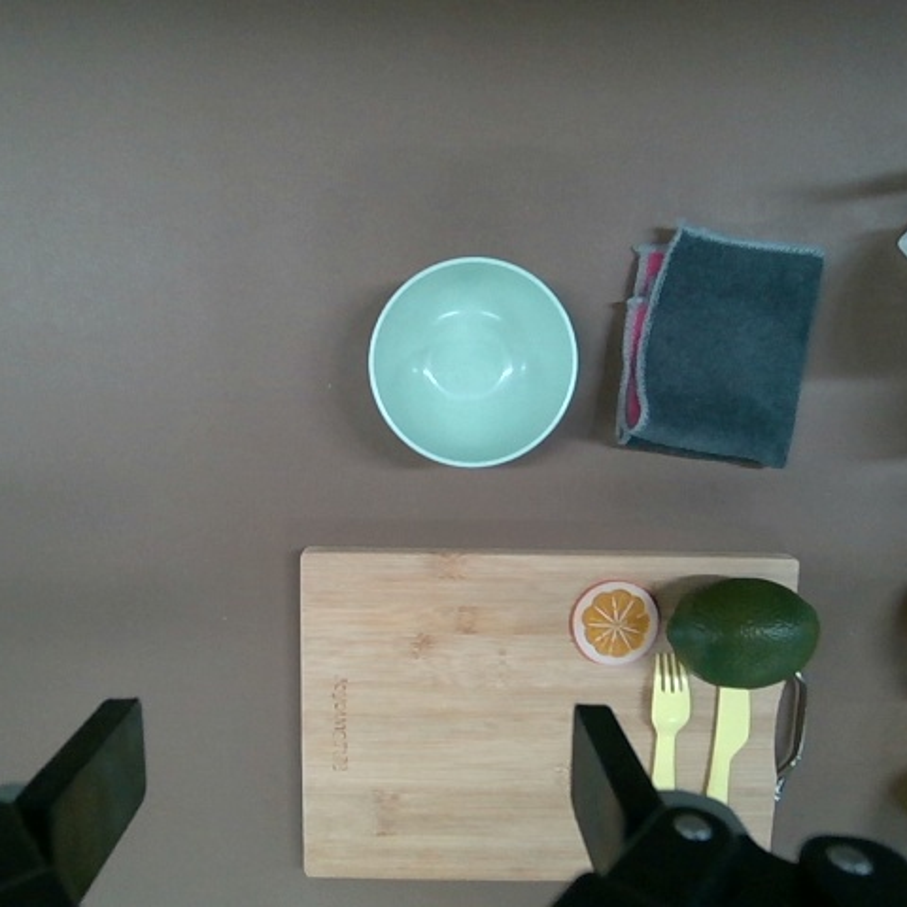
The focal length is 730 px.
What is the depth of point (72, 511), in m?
0.487
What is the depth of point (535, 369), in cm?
44.6
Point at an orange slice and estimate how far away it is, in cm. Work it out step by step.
Location: (616, 618)
Opposite edges: (615, 581), (615, 664)
Span in the image = 664 - 581 = 83 px
Real span ≈ 5.7 cm
Depth = focal length × real span / span in the image = 730 × 5.7 / 83 = 50.1 cm
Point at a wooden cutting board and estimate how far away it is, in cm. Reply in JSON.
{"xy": [448, 675], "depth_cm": 49.0}
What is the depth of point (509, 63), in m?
0.445
